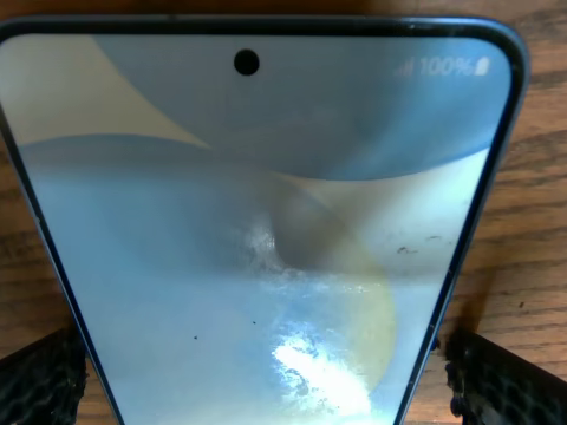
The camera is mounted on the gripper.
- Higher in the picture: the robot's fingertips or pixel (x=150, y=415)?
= the robot's fingertips
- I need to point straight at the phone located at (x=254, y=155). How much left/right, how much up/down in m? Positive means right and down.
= (-0.002, -0.053)
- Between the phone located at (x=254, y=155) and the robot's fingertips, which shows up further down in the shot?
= the robot's fingertips
